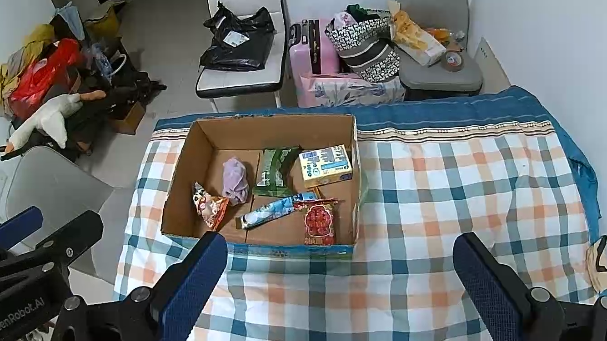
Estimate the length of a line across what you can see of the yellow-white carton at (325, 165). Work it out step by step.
Physical span ≈ 6.8 cm
Endpoints: (322, 148), (329, 183)
Apparent span = √((329 - 322)² + (183 - 148)²) = 36 px
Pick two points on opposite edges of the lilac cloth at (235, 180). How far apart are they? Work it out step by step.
Physical span ≈ 9.6 cm
Endpoints: (234, 206), (237, 158)
Apparent span = √((237 - 234)² + (206 - 158)²) = 48 px
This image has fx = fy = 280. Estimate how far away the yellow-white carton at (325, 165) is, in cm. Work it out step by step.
Distance from the camera = focal length · physical span / apparent span = 280 · 6.8 / 36 = 52.9 cm
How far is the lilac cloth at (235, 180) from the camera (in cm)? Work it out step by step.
Distance from the camera = focal length · physical span / apparent span = 280 · 9.6 / 48 = 56.0 cm
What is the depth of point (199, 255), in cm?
9.0
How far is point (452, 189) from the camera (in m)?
0.55
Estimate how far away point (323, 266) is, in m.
0.47
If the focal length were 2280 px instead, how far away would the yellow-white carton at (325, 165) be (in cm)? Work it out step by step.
Distance from the camera = focal length · physical span / apparent span = 2280 · 6.8 / 36 = 430.7 cm
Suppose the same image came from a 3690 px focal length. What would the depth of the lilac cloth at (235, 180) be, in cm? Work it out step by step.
Distance from the camera = focal length · physical span / apparent span = 3690 · 9.6 / 48 = 738.0 cm
